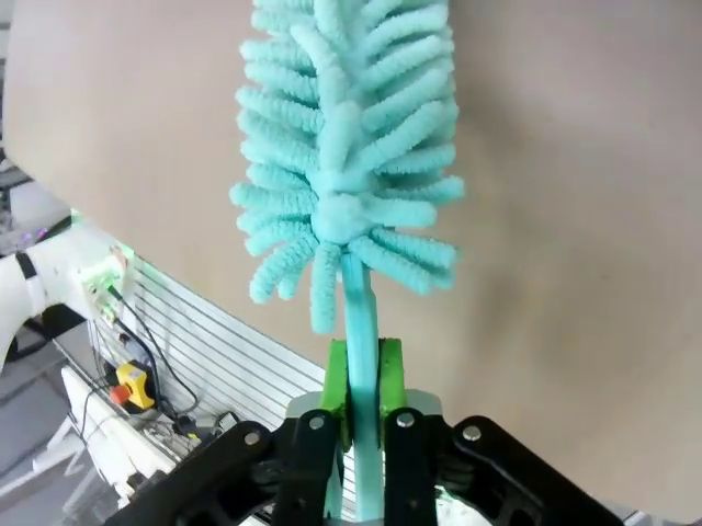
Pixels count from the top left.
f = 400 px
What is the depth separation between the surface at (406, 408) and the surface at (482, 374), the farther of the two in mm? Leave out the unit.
177
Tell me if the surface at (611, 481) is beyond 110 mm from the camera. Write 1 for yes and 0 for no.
1
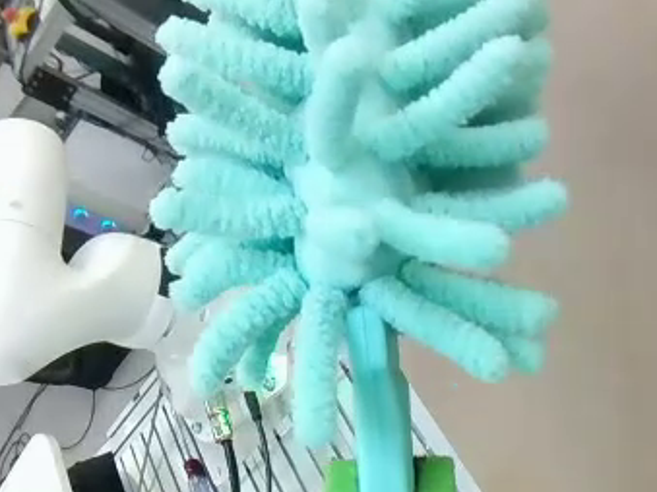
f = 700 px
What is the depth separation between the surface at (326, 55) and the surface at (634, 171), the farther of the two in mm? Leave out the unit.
350
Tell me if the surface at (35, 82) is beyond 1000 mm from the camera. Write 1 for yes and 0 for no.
1
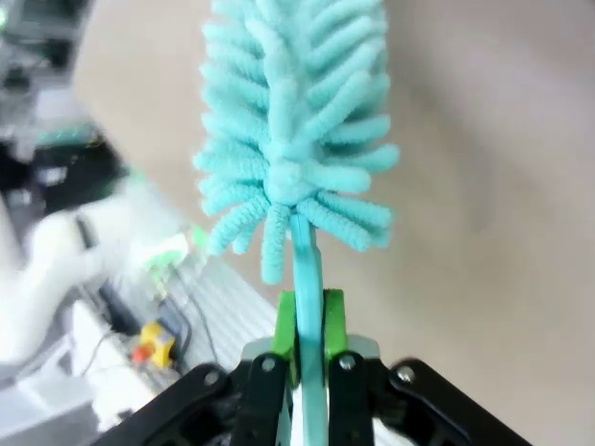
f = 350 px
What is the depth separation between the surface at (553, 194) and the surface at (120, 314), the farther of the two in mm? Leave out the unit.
620
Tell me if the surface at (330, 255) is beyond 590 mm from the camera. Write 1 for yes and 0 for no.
0
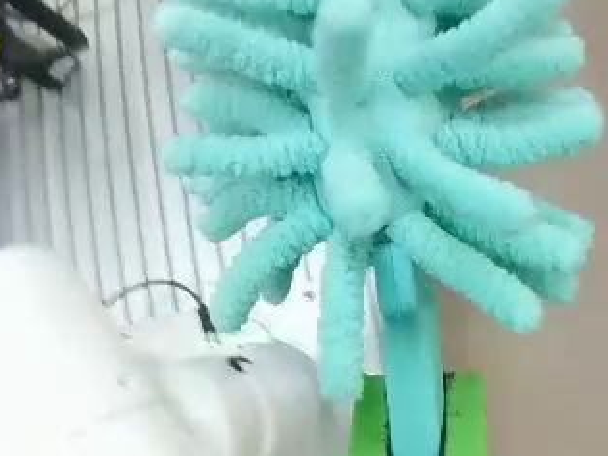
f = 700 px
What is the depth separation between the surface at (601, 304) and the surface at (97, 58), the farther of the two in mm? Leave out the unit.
335
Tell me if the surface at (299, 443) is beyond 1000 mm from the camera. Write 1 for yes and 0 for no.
0
